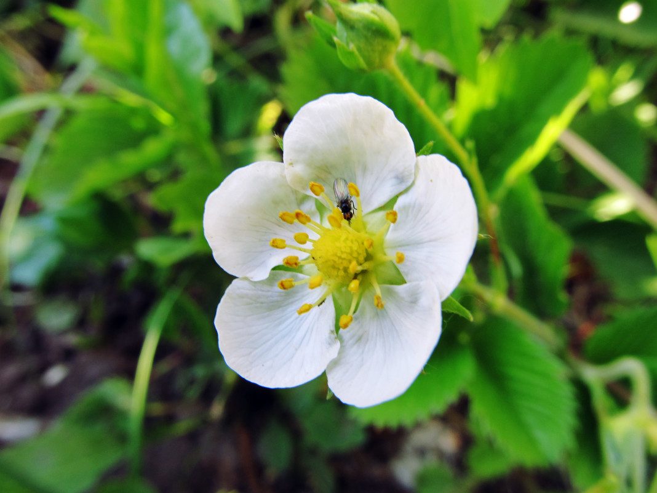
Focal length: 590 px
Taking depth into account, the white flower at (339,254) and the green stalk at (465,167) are 1.1 centimeters apart.
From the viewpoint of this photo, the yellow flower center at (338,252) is 4.0 centimeters away.
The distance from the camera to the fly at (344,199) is 4.0 centimeters.
